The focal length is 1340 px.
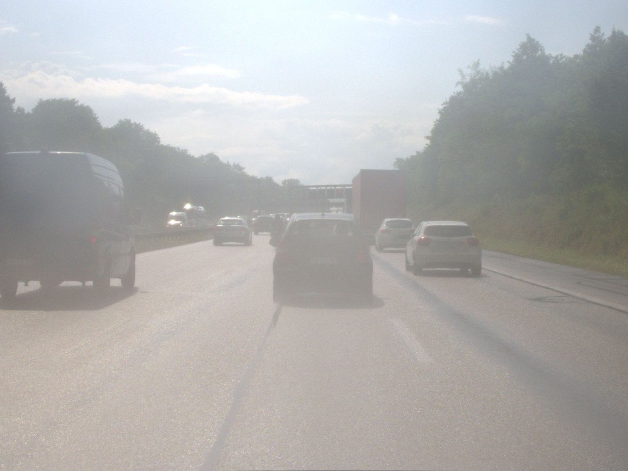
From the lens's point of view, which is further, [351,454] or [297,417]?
[297,417]

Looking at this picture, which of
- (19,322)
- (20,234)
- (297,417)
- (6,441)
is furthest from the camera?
(20,234)

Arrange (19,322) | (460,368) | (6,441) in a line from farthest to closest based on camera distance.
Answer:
(19,322), (460,368), (6,441)

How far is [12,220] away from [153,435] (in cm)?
1435

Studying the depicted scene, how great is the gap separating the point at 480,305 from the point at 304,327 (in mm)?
5516

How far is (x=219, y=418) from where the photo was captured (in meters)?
9.83

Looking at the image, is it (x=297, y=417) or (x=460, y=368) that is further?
(x=460, y=368)

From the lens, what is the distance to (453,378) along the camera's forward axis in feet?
41.1

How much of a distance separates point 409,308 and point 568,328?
411 cm

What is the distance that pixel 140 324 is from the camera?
18440 millimetres

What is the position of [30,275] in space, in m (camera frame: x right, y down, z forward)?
(-4.81, 0.67, 22.85)

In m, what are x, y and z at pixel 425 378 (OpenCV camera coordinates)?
(1.04, 1.32, 12.52)

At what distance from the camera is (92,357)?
1425cm

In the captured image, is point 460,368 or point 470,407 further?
point 460,368

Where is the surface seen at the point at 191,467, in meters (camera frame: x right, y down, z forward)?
(-0.73, 1.37, 7.98)

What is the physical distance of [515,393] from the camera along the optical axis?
11320mm

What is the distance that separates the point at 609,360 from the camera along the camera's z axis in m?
14.0

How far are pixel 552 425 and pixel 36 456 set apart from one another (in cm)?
372

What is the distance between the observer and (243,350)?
49.1 ft

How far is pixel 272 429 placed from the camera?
9.47 metres

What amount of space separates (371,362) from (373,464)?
561cm

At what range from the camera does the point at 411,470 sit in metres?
7.90

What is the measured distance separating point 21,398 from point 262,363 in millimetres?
3304
